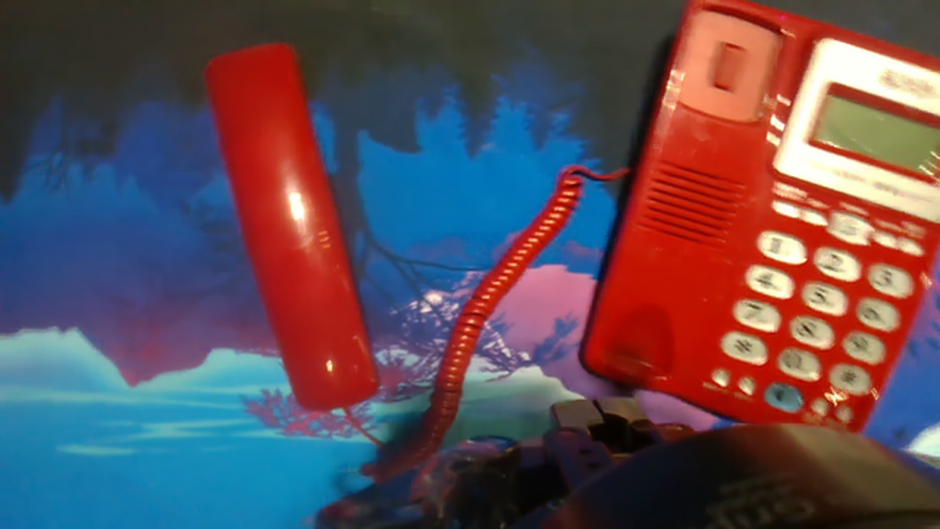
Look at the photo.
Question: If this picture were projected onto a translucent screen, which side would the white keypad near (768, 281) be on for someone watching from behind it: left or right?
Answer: left

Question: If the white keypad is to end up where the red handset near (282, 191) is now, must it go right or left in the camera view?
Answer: left

